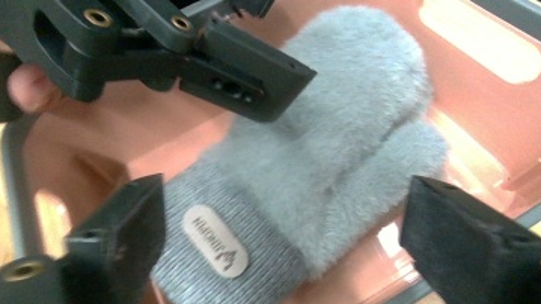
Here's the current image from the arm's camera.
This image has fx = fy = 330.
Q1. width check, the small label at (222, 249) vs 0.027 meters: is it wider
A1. nope

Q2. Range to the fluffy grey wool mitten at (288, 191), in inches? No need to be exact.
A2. 6 inches

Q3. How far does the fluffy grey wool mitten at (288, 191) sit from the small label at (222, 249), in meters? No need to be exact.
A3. 0.04 meters

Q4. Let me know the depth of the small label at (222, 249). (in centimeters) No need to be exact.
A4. 15 centimeters

